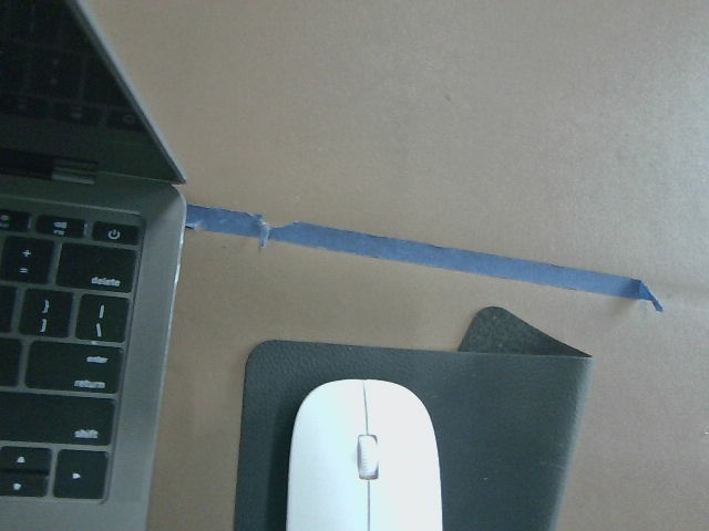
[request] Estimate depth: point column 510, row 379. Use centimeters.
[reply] 21.9 centimeters
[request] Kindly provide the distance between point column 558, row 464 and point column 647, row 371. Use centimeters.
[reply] 6.9 centimeters
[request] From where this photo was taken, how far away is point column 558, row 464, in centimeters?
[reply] 21.3 centimeters
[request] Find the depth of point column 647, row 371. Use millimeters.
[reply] 242 millimeters
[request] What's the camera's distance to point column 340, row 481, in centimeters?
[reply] 17.7 centimeters
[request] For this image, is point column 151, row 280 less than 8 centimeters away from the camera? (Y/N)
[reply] N
